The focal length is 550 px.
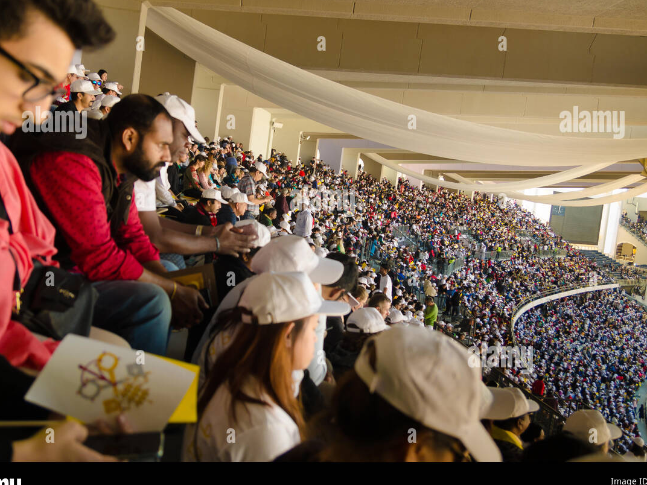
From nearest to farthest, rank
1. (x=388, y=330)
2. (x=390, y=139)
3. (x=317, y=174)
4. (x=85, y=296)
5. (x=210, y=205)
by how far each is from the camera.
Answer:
(x=388, y=330) < (x=85, y=296) < (x=210, y=205) < (x=390, y=139) < (x=317, y=174)

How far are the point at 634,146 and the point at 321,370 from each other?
598 cm

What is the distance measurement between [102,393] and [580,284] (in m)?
38.3

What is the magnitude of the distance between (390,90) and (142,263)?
11.6m

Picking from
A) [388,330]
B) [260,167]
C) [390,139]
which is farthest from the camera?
[260,167]

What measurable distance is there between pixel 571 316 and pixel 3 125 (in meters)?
34.2

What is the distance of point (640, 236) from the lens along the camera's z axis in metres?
47.2

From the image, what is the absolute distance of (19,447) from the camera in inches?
34.8

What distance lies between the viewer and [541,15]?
6858mm

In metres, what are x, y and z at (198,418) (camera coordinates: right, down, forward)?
(-0.32, 0.45, 1.43)

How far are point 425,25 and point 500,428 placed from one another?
26.7 feet

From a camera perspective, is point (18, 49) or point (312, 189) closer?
point (18, 49)

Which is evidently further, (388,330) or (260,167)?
(260,167)

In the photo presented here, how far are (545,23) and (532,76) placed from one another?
2603mm

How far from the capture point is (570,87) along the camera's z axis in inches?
437

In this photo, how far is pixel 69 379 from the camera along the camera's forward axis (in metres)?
0.97

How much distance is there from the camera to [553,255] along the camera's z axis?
39.5m

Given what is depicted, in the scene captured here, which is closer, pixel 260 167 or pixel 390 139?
pixel 390 139

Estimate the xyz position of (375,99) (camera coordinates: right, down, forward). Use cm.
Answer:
(49, -135, 516)

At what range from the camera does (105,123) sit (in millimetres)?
2004

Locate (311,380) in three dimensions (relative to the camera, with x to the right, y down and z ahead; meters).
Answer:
(-0.04, 0.53, 2.11)

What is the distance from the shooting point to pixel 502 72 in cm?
943

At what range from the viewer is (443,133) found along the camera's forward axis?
5.47m
